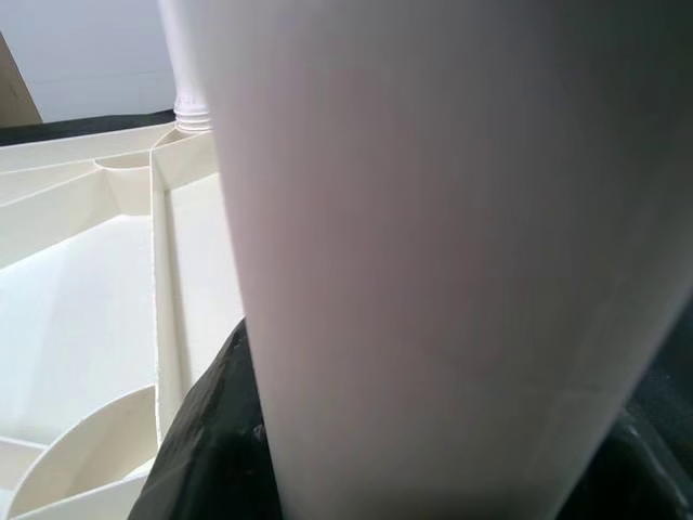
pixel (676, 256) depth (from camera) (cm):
4.7
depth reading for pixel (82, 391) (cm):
15.8
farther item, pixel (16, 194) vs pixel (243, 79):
pixel (16, 194)
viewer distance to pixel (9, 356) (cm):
17.9
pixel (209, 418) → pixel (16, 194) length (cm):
27.0
